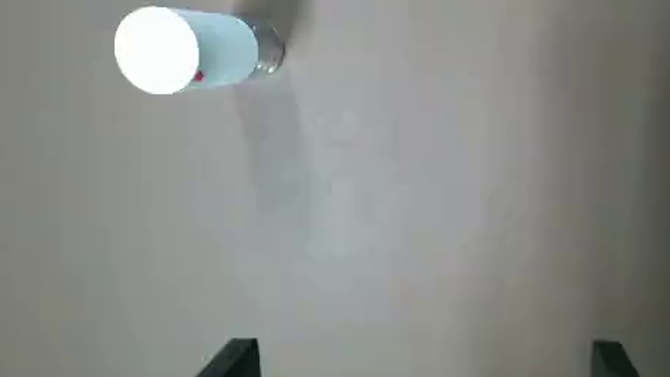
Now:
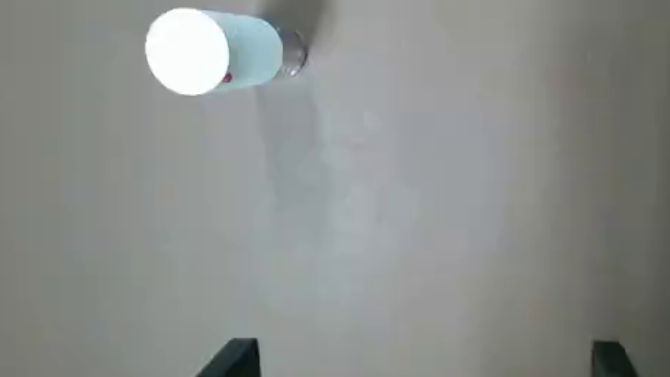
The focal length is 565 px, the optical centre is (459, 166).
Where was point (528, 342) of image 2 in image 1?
[516, 339]
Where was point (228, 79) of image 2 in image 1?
[199, 77]
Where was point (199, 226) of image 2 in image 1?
[181, 229]
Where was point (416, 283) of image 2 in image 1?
[402, 282]
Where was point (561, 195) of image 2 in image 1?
[547, 189]
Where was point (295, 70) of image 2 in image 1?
[272, 68]
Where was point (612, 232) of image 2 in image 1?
[599, 226]
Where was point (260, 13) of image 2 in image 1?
[236, 11]
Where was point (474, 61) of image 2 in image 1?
[455, 56]
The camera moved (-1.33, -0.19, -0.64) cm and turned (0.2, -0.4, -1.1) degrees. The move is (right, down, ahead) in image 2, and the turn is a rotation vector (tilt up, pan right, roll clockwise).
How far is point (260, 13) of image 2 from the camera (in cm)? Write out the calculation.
Same point in image 1: (236, 11)
Lens distortion: small
Corrected for the turn = (236, 11) rotated by (-0.2, 0.4, 1.1) degrees = (244, 9)
Disparity in x = 244 - 260 = -16 px
Pixels from centre = 244 - 459 = -215 px
Depth = (focal length * move right - pixels from centre * move ahead) / disparity = (565 * (-1.33) - (-215) * (-0.64)) / (-16) = (-751.45 - 137.6) / (-16) = -889.05 / (-16) = 55.6 cm
